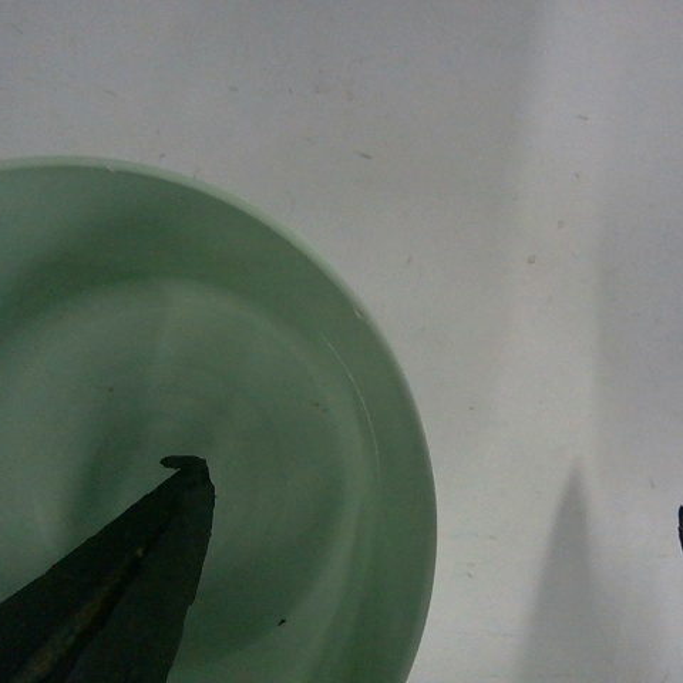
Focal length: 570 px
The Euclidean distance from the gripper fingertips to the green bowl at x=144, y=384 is 2.8 inches.
